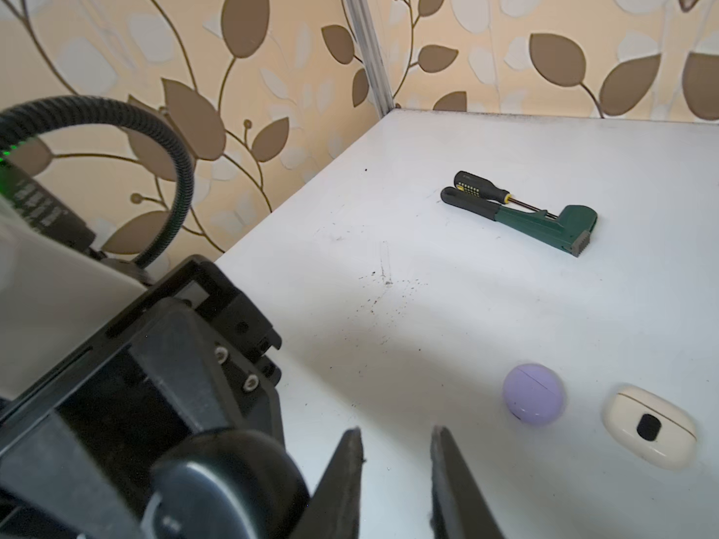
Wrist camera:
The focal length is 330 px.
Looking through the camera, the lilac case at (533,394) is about 0.290 m away.
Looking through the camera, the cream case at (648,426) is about 0.229 m away.
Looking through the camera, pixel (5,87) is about 0.454 m away.
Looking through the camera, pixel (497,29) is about 0.572 m away.
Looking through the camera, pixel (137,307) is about 0.155 m away.
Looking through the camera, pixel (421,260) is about 0.450 m away.
